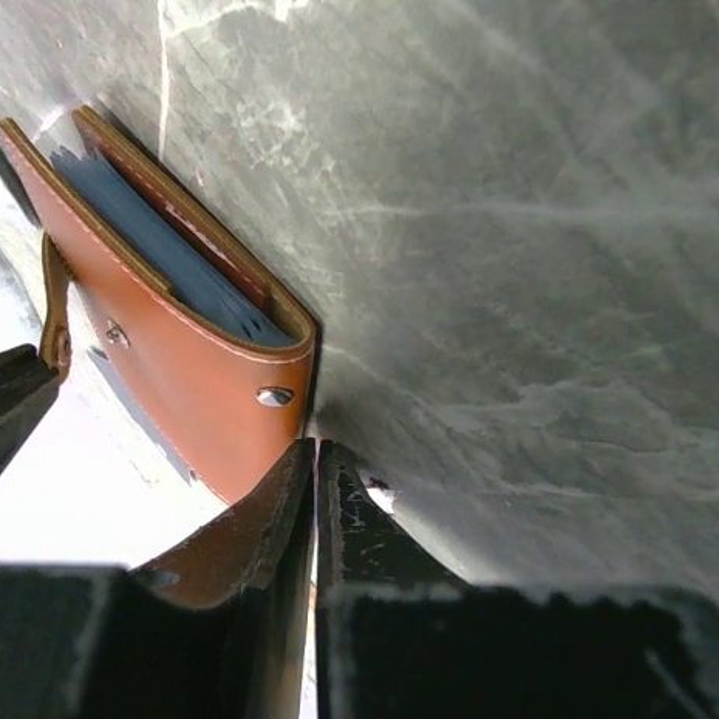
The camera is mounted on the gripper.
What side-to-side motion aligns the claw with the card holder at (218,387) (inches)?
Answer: Left by 0.7 inches
